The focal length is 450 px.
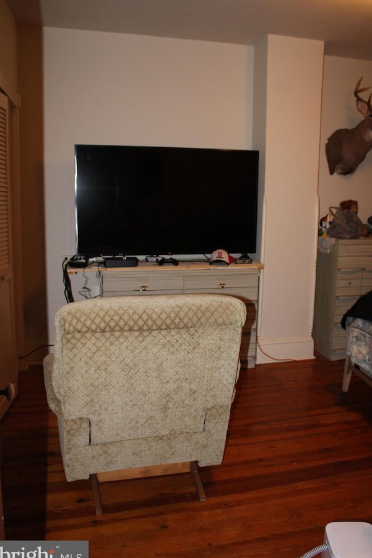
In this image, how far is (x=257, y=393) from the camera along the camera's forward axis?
322cm

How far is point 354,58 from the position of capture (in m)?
4.08

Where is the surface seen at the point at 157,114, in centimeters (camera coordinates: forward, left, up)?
(369, 23, 135)

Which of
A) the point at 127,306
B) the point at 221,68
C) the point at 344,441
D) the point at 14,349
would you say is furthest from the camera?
the point at 221,68

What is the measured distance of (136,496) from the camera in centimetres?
208

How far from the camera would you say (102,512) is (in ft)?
6.43

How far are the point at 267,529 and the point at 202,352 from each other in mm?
814

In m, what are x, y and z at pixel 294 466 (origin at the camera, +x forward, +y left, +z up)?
(2.33, -0.56, -0.97)

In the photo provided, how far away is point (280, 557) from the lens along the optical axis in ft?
5.69

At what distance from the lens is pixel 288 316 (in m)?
3.86

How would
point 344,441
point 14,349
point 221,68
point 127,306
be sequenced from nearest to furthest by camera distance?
point 127,306, point 344,441, point 14,349, point 221,68

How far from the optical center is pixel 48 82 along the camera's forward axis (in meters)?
3.47

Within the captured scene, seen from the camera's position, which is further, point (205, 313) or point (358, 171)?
point (358, 171)

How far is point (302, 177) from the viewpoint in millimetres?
3717

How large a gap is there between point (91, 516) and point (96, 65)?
3136mm

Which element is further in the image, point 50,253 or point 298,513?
point 50,253

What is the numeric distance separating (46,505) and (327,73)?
400 centimetres

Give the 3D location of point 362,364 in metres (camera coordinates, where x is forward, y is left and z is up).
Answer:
(2.90, -1.14, -0.55)

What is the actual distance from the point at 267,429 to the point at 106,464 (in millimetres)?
1175

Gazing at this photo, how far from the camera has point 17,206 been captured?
3.34 meters

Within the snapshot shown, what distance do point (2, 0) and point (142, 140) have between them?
132 centimetres

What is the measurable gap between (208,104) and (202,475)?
9.46 ft

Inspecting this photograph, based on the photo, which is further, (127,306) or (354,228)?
(354,228)
